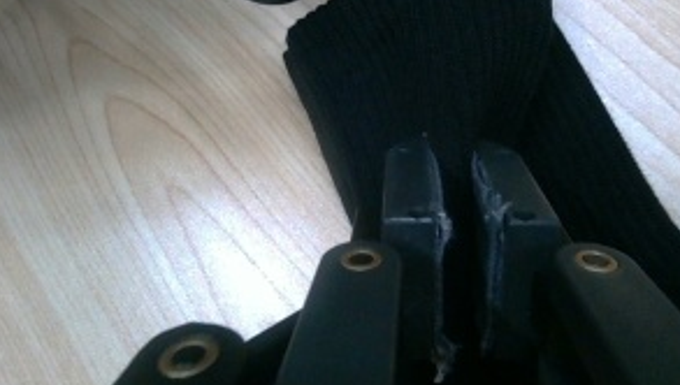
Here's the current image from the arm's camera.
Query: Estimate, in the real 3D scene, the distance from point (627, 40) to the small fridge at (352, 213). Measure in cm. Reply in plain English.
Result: I don't see a small fridge.
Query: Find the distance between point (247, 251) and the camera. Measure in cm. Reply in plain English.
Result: Somewhere near 14 cm.
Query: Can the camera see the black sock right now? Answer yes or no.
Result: yes
